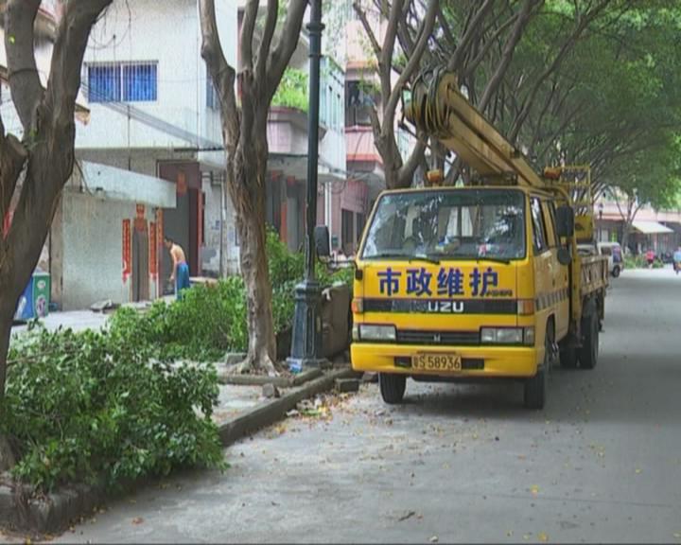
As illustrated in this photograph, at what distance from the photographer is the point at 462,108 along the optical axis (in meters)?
9.52

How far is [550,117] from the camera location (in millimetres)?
29609

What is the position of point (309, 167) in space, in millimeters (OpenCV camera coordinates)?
(-408, -1386, 11602)

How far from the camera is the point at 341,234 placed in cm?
3853

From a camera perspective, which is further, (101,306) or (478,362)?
(101,306)

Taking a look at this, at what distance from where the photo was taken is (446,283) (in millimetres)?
8758

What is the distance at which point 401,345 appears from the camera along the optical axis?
29.3ft

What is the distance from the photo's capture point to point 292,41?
34.7ft

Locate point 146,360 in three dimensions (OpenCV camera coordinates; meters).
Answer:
(-1.59, 0.71, 7.14)

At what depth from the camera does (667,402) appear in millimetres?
10070

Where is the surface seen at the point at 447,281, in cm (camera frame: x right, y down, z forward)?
(107, 9, 875)

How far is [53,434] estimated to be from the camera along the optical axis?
5988 mm

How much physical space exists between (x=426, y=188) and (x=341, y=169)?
893 inches

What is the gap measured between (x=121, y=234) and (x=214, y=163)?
4129 millimetres

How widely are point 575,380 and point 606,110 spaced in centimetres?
1907

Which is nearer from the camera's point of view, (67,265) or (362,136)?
(67,265)

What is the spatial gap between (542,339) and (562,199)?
347cm

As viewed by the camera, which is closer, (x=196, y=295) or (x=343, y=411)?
(x=343, y=411)

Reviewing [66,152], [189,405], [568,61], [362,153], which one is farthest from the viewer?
[362,153]

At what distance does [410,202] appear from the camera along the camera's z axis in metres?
9.55

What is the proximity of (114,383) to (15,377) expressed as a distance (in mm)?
731

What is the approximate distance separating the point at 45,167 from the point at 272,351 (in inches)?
217

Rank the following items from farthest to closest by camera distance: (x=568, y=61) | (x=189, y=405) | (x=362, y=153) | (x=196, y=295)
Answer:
(x=362, y=153), (x=568, y=61), (x=196, y=295), (x=189, y=405)
